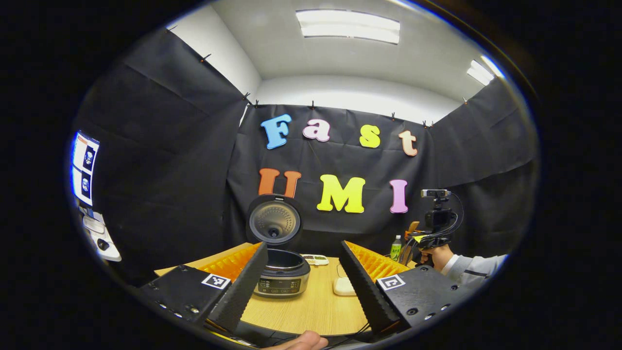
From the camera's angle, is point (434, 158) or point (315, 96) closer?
point (434, 158)

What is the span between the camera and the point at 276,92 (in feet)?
5.71

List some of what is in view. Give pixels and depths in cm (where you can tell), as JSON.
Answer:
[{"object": "grey sleeve", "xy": [474, 269]}, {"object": "rice cooker", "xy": [283, 277], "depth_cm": 34.1}]

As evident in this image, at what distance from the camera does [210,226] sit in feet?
2.98

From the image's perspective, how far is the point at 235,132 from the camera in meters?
1.15

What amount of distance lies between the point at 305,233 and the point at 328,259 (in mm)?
269

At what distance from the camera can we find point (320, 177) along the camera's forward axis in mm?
1110

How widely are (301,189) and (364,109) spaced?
3.611ft

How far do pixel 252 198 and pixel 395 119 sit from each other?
1.44 meters

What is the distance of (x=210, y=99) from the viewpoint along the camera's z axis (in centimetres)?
83.2

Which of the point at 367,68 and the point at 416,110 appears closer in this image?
the point at 416,110

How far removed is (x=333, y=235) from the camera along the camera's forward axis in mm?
992

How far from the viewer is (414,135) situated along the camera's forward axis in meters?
1.11

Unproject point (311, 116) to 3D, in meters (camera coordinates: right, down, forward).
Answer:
(0.006, -0.594, 1.246)

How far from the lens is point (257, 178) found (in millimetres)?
1127

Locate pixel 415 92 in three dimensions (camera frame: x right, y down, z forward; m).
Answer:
(1.407, -1.283, 1.412)

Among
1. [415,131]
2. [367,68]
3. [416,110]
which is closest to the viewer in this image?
[415,131]

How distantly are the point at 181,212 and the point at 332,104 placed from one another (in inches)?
66.79
